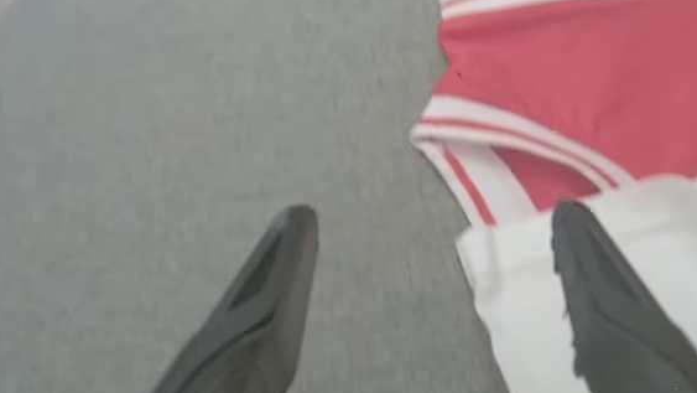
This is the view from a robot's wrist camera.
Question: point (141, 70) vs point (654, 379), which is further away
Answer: point (141, 70)

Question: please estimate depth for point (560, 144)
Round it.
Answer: 20 centimetres

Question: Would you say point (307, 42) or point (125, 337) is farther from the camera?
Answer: point (307, 42)

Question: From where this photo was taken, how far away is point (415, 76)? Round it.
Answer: 25 centimetres

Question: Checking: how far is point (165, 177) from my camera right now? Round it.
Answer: 24 centimetres

